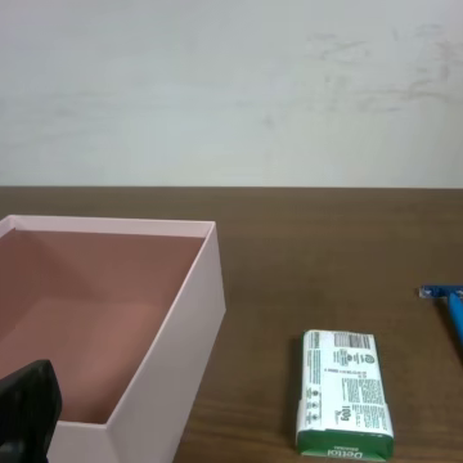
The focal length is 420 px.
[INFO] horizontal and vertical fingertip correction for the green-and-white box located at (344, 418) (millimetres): 50 right and 134 down
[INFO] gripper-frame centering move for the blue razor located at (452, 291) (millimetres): 175 right and 137 down
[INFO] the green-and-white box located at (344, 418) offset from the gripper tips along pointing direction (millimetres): 107
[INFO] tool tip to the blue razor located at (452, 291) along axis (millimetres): 252
